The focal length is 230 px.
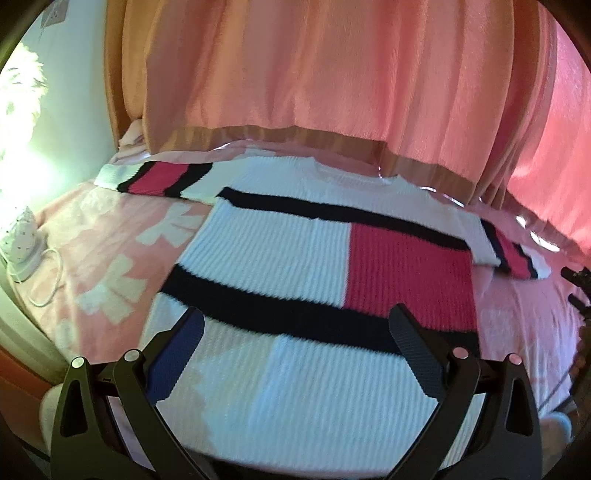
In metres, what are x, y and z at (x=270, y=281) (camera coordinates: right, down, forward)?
(-0.027, 0.046, 0.269)

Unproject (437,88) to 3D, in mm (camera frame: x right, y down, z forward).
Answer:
(299, -321, 322)

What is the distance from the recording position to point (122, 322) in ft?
0.686

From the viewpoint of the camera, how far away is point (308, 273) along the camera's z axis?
0.283 meters

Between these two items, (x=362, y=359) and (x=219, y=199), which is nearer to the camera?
(x=362, y=359)

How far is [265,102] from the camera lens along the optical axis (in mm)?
454

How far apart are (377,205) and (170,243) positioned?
36.9cm

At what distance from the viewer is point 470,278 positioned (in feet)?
0.941

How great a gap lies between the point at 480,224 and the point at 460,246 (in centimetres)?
13.9

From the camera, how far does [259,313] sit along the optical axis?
9.36 inches

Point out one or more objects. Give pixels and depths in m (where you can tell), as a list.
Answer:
- white knit sweater [281,255]: 0.299 m
- pink bed cover [111,259]: 0.269 m
- white iron [22,244]

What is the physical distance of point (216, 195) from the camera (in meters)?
0.378

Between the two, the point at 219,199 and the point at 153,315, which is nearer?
the point at 153,315

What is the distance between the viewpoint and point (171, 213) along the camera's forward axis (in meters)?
0.355

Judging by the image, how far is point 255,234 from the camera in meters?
0.323

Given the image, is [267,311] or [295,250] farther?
[295,250]

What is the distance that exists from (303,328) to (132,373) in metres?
0.194

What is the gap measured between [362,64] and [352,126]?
16.1cm
